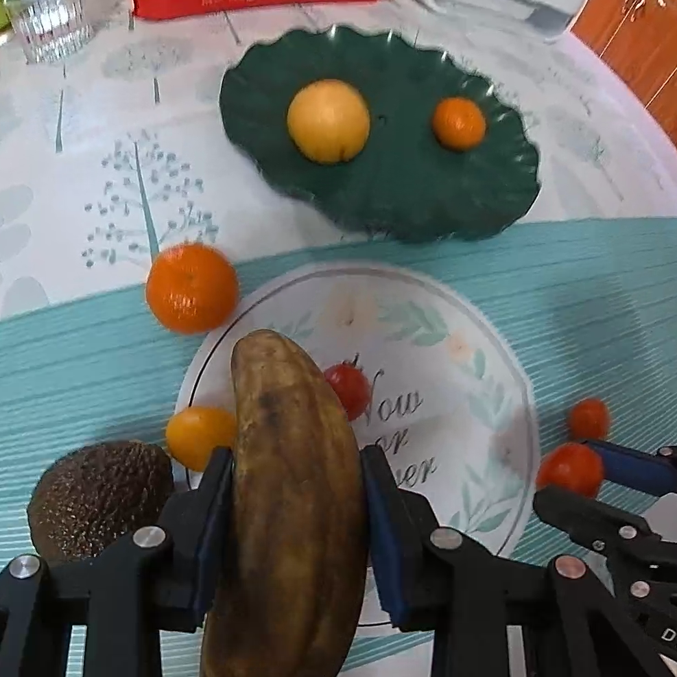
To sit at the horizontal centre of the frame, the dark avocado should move right.
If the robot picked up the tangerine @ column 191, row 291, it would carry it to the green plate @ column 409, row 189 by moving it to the right in the frame.
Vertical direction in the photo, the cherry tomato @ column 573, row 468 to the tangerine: up.
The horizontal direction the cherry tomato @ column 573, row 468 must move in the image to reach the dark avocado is left.
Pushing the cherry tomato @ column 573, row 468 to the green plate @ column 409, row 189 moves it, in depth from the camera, farther
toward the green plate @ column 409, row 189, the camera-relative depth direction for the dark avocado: farther
